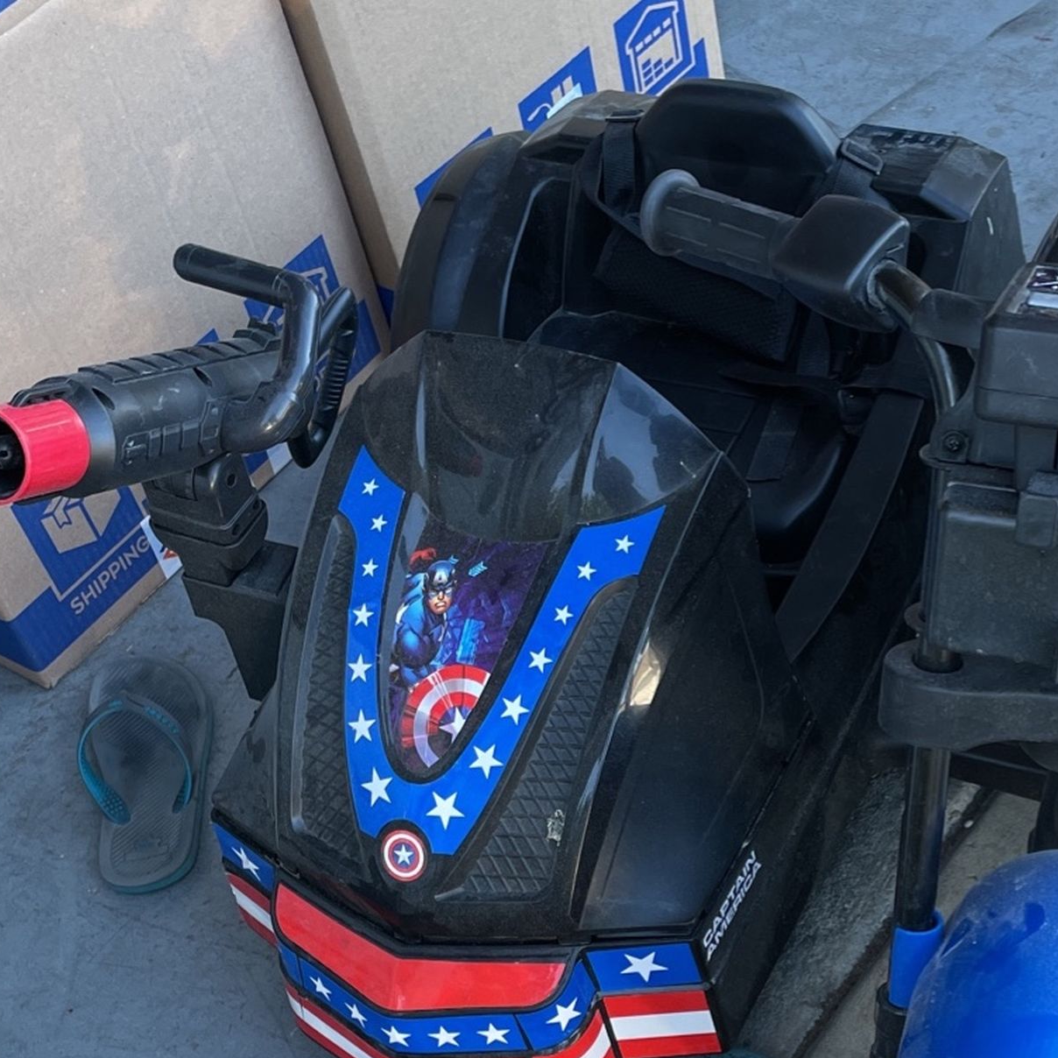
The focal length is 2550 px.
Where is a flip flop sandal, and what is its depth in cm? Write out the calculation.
Position in the image: (147, 769)
Opposite edges: (147, 656), (147, 892)
Apparent span = 892 − 656 = 236 px
Physical span ≈ 18.4 cm
Distance from the camera = focal length × physical span ÷ apparent span = 2550 × 18.4 ÷ 236 = 198.8 cm
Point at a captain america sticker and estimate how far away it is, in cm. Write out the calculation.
Position in the image: (454, 652)
Opposite edges: (380, 862), (495, 539)
Apparent span = √((495 − 380)² + (862 − 539)²) = 343 px
Physical span ≈ 21.5 cm
Distance from the camera = focal length × physical span ÷ apparent span = 2550 × 21.5 ÷ 343 = 159.8 cm
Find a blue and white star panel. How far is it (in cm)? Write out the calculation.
Position in the image: (498, 1036)
Opposite edges: (286, 981), (720, 1047)
Apparent span = √((720 − 286)² + (1047 − 981)²) = 439 px
Physical span ≈ 28.2 cm
Distance from the camera = focal length × physical span ÷ apparent span = 2550 × 28.2 ÷ 439 = 163.8 cm
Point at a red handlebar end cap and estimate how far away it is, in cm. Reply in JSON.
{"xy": [21, 451], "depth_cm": 146.6}
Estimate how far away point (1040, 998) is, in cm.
139.8
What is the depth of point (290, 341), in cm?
159.5
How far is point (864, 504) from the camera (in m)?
1.81
